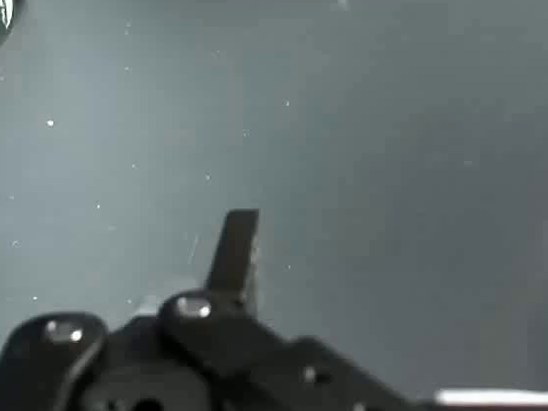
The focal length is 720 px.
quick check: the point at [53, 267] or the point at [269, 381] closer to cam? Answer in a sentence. Looking at the point at [53, 267] and the point at [269, 381], the camera sits closer to the point at [269, 381].
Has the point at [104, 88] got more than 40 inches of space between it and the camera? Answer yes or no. no
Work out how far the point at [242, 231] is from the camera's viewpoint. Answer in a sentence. The range from the camera to the point at [242, 231] is 5.7 inches.
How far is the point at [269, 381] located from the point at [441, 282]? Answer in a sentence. The point at [269, 381] and the point at [441, 282] sit about 17.9 inches from each other.
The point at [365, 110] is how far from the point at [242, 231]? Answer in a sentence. The estimated distance from the point at [365, 110] to the point at [242, 231] is 13.4 inches.
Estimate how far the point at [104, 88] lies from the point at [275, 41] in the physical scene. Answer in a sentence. As the crow flies, the point at [275, 41] to the point at [104, 88] is 4.2 inches.
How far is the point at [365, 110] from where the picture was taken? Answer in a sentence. The distance from the camera to the point at [365, 110] comes out to 18.5 inches.
